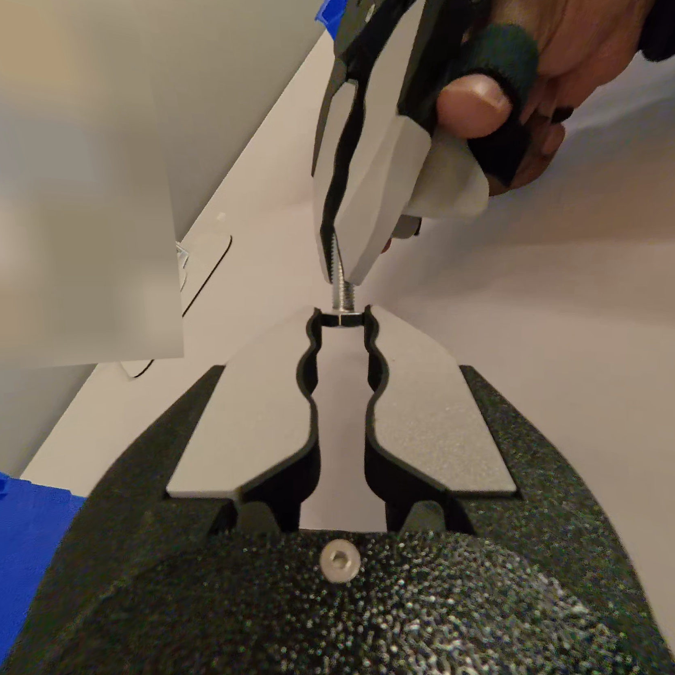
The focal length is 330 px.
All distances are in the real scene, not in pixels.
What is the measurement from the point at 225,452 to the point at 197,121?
26.22 inches

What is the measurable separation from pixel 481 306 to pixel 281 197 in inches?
12.55

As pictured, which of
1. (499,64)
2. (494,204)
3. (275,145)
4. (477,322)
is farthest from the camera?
(275,145)

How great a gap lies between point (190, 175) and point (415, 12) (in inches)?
22.71

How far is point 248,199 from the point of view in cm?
48.0

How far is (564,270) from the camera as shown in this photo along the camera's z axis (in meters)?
0.16

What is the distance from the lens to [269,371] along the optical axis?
0.307 feet

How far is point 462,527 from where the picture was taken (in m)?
0.06

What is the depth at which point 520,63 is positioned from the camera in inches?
4.03

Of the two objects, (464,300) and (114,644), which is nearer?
(114,644)

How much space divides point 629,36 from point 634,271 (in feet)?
0.33

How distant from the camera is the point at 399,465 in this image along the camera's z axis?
0.221 feet

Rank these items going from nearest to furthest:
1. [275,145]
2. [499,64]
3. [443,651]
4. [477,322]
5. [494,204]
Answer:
1. [443,651]
2. [499,64]
3. [477,322]
4. [494,204]
5. [275,145]

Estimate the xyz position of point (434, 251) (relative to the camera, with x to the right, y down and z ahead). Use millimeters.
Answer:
(66, -58, 221)

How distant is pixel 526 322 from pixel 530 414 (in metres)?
0.05

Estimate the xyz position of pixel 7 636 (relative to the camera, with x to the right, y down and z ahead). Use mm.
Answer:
(-137, 124, 139)

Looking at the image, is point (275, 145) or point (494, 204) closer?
point (494, 204)

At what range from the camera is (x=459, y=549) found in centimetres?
5.1

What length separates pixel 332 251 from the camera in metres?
0.13

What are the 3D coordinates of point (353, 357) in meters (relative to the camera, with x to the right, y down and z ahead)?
(0.011, 0.013, 0.220)

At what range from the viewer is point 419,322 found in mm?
201

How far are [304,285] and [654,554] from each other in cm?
25.8

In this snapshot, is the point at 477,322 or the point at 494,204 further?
the point at 494,204
